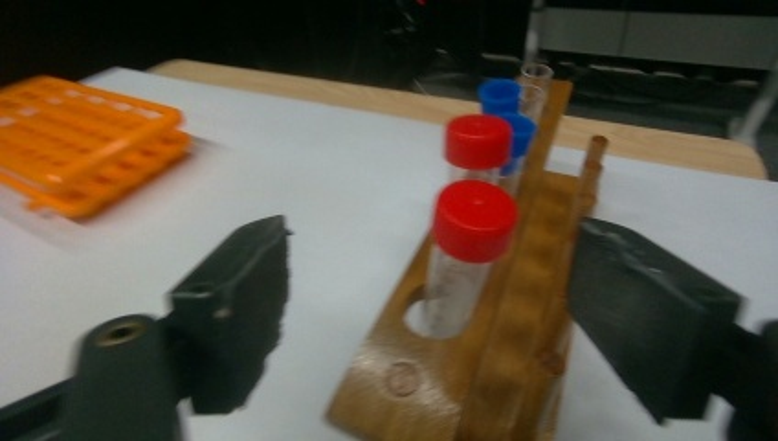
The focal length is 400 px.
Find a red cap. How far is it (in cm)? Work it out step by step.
Position in the image: (476, 210)
Opposite edges: (435, 208), (511, 234)
Apparent size = sqrt((511 - 435)^2 + (234 - 208)^2) = 80 px
True size ≈ 1.9 cm
Distance from the camera = focal length * true size / apparent size = 400 * 1.9 / 80 = 9.5 cm
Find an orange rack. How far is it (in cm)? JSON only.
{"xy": [90, 140], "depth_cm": 32.9}
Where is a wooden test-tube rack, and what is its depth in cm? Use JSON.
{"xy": [468, 386], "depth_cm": 11.2}
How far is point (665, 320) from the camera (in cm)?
6.6
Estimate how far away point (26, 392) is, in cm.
21.5
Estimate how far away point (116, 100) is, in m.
0.390
